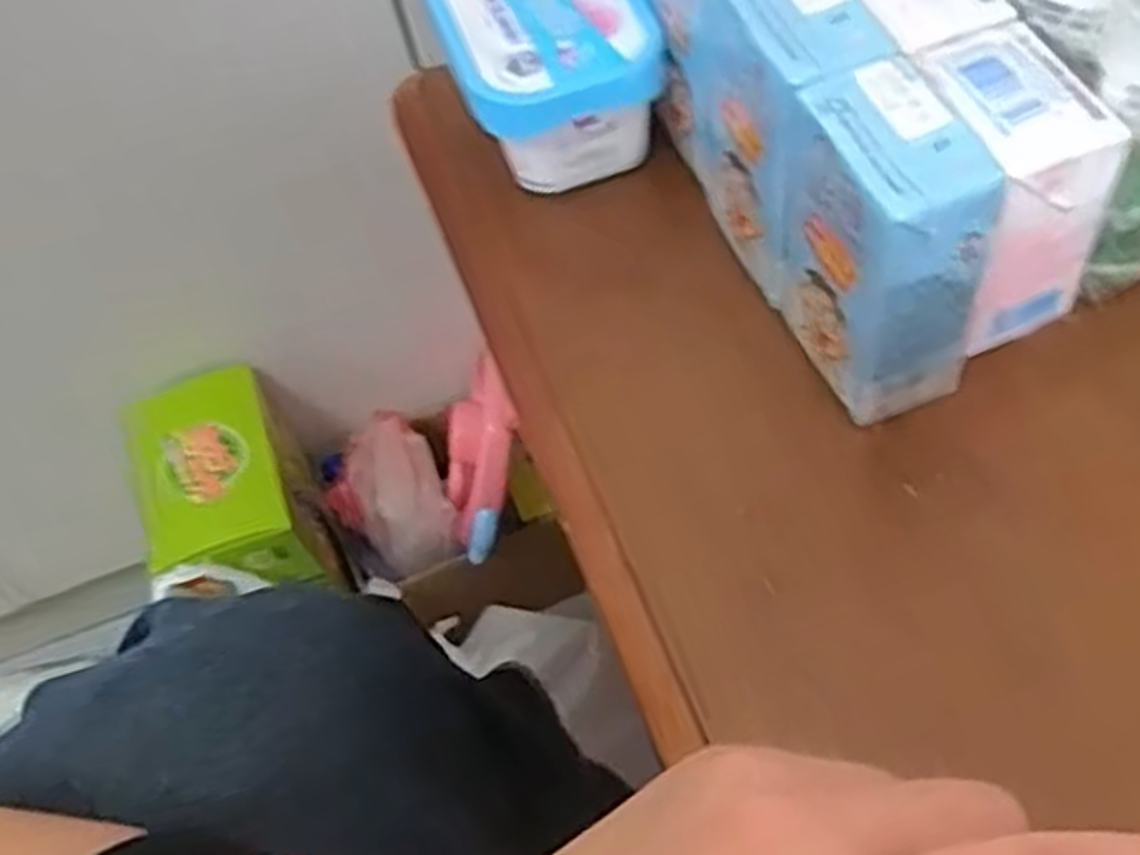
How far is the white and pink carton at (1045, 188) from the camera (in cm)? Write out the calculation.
Opposite edges: (1011, 22), (1060, 317)
Actual size ~ 8.6 cm
Size in pixels = sqrt((1060 - 1011)**2 + (317 - 22)**2) = 299 px
Focal length ~ 1130 px
Depth = focal length * actual size / size in pixels = 1130 * 8.6 / 299 = 32.5 cm
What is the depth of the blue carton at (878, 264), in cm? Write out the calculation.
Opposite edges: (899, 55), (870, 425)
Actual size ~ 10.1 cm
Size in pixels = sqrt((899 - 870)**2 + (425 - 55)**2) = 371 px
Depth = focal length * actual size / size in pixels = 1130 * 10.1 / 371 = 30.8 cm
